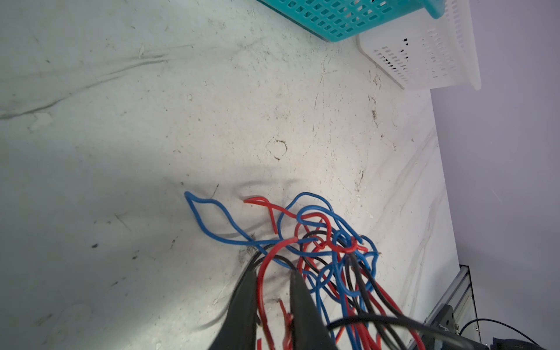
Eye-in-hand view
Prompt: The teal basket seen at (335, 19), the white basket seen at (423, 49): which is nearer to the fingertips?
a: the teal basket b: the white basket
Response: a

